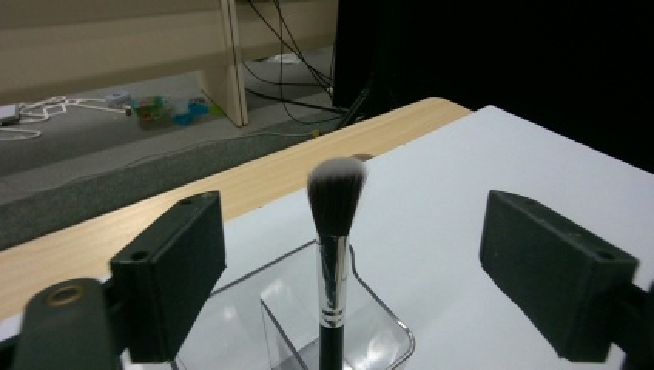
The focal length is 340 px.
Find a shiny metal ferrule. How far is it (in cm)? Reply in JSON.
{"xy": [332, 253], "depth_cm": 14.9}
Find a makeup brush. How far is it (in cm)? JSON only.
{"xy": [337, 179], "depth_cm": 14.0}
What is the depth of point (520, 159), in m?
0.399
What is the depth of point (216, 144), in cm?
164.5
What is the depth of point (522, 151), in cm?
41.1
